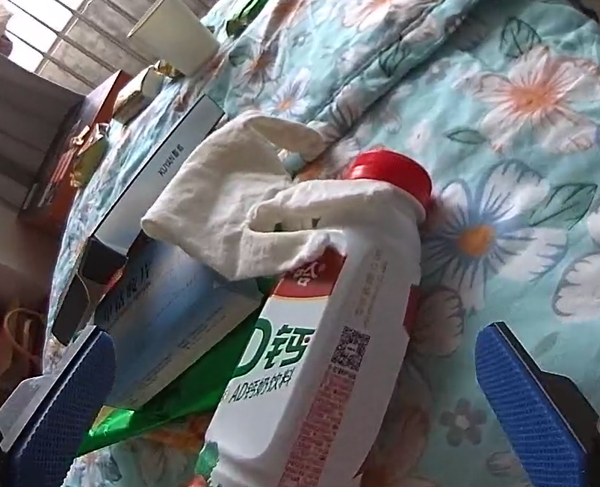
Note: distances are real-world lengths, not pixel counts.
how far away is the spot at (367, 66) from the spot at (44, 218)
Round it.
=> 43 in
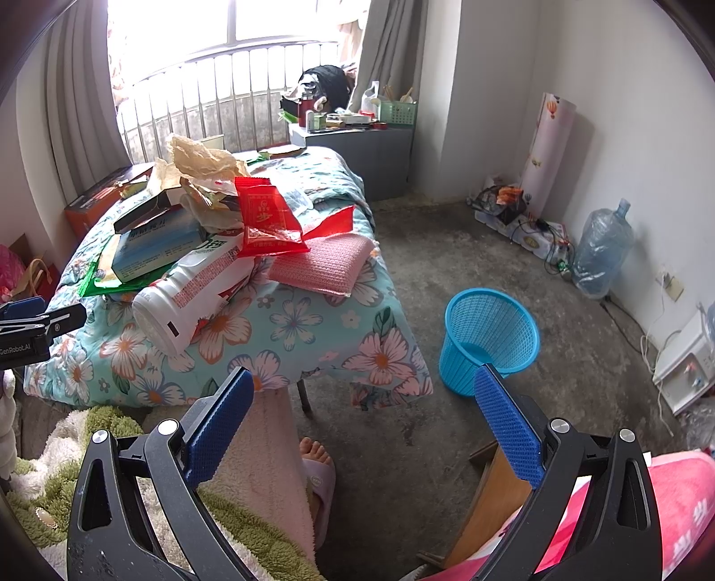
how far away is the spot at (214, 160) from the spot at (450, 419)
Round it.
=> 30 in
